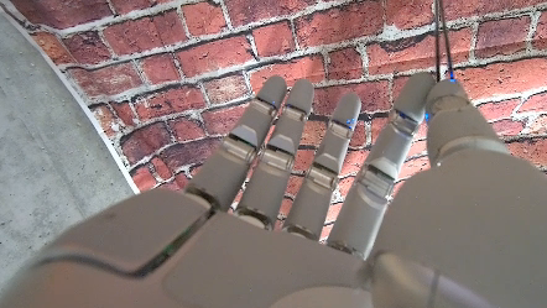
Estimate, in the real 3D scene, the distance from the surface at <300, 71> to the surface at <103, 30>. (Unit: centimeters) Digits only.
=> 43.8
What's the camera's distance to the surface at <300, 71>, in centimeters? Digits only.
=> 64.1
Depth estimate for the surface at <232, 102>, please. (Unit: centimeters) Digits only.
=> 70.3
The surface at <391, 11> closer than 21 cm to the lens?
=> no
